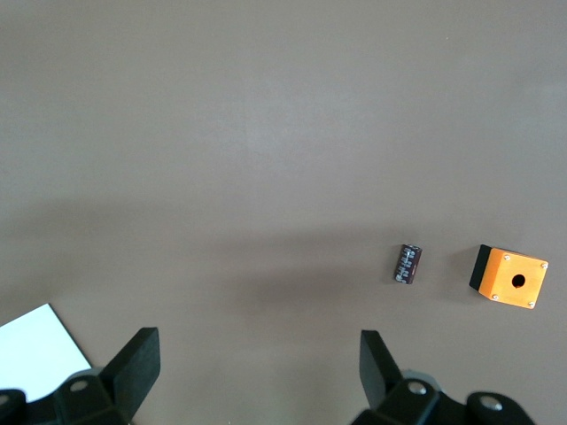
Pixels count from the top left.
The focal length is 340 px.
Prompt: Point (521, 85) — depth in millimeters? Return JSON.
Response: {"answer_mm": 544}

Prompt: Check whether the distance from the camera to point (322, 291) is below 300 mm. Return JSON.
Response: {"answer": false}

Prompt: Let me know the depth of point (525, 143). I need it in millimeters. Return JSON.
Response: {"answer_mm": 555}

